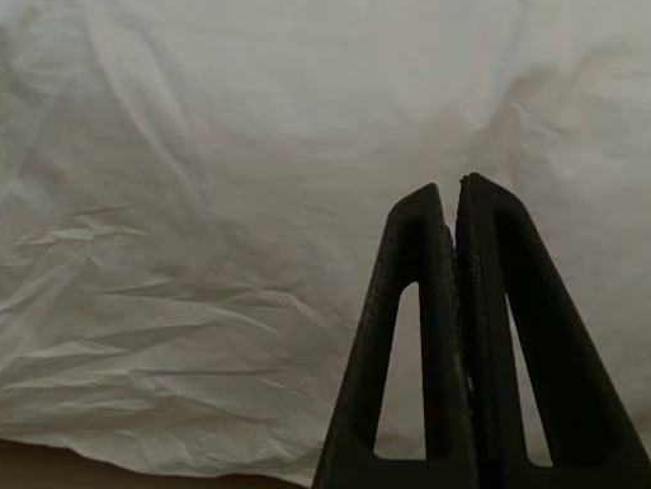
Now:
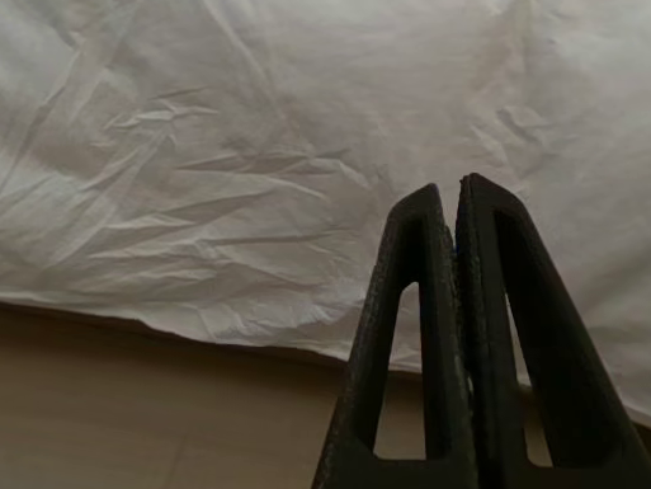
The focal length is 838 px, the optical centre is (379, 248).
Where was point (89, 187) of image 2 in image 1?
[1, 310]
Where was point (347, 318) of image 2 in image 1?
[306, 457]
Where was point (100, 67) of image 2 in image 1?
[8, 176]
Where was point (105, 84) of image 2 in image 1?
[15, 196]
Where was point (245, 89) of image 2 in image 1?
[177, 211]
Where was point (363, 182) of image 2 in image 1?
[320, 320]
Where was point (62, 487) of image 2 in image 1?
out of view
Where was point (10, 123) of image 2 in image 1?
out of view
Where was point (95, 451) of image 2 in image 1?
out of view
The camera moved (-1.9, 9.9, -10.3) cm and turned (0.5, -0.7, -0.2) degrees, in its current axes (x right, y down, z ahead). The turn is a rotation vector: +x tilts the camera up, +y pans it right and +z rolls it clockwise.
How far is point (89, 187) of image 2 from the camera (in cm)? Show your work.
In image 1: (1, 310)
Lens distortion: small
With the camera's turn undone = (1, 310) rotated by (-0.5, 0.7, 0.2) degrees = (13, 316)
Disparity in y = 316 − 187 = 129 px
Pixels from centre = 316 − 248 = 68 px
Depth = (focal length × move down − pixels from centre × move ahead) ÷ disparity = (838 × 9.9 − 68 × (-10.3)) ÷ 129 = (8296.2 − (-700.4)) ÷ 129 = 8996.6 ÷ 129 = 69.7 cm
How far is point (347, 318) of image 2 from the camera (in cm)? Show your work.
In image 1: (306, 457)
Lens distortion: small
With the camera's turn undone = (306, 457) rotated by (-0.5, 0.7, 0.2) degrees = (315, 464)
Disparity in y = 464 − 318 = 146 px
Pixels from centre = 464 − 248 = 216 px
Depth = (focal length × move down − pixels from centre × move ahead) ÷ disparity = (838 × 9.9 − 216 × (-10.3)) ÷ 146 = (8296.2 − (-2224.8)) ÷ 146 = 10521 ÷ 146 = 72.1 cm
